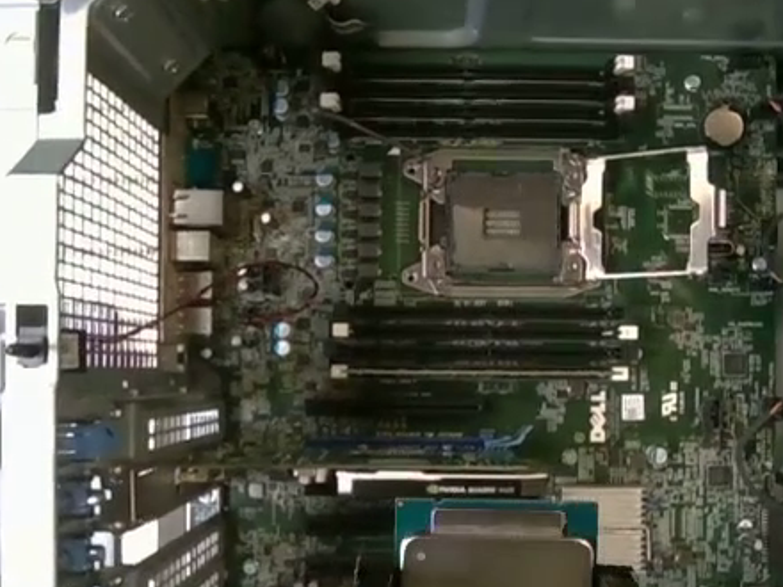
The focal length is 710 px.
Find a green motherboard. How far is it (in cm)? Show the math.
Pixel: (365, 354)
Edges: (206, 351), (773, 336)
Apparent size = √((773 − 206)² + (351 − 336)²) = 567 px
Physical size ≈ 29.6 cm
Distance from the camera = focal length × physical size ÷ apparent size = 710 × 29.6 ÷ 567 = 37.1 cm
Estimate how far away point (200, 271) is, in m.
0.352
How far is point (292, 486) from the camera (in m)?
0.365
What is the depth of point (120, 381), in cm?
27.8
